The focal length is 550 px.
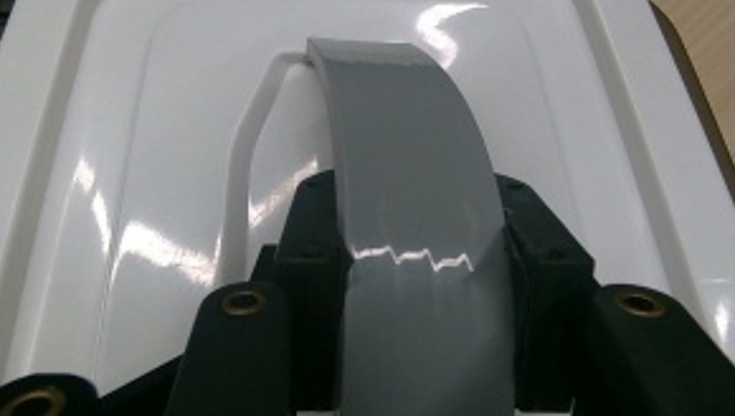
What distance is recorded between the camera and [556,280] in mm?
76

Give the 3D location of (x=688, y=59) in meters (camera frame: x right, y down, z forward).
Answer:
(0.206, -0.095, 0.349)

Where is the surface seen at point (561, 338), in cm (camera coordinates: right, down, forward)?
(2.7, 1.8, 7.9)

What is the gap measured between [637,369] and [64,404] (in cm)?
6.2

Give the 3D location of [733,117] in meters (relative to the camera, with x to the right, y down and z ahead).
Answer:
(0.222, -0.055, 0.331)

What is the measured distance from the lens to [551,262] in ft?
0.249

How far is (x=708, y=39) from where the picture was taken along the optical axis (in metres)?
0.358

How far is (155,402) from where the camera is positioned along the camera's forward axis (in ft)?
0.224

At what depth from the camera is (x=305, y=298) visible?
78 mm

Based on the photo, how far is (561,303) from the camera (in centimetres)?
7.7

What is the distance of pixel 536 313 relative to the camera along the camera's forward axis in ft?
0.253

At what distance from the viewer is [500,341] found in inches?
3.12

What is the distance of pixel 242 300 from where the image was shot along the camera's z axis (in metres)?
0.073
